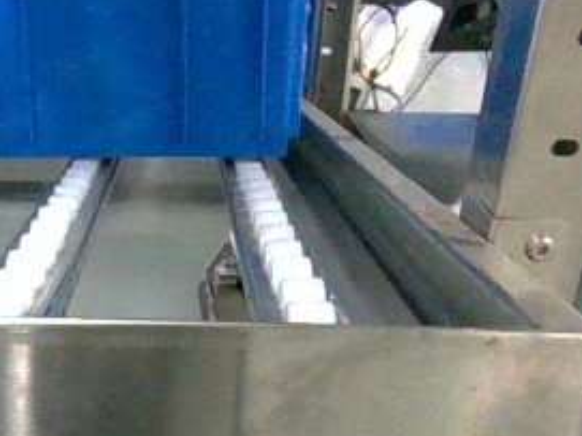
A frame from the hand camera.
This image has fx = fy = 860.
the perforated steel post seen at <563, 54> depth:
17 in.
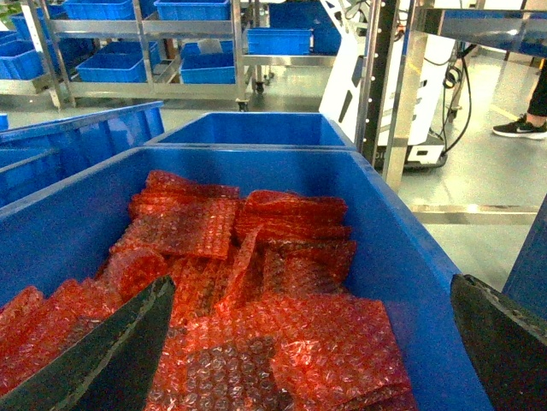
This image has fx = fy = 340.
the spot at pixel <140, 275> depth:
13 in.
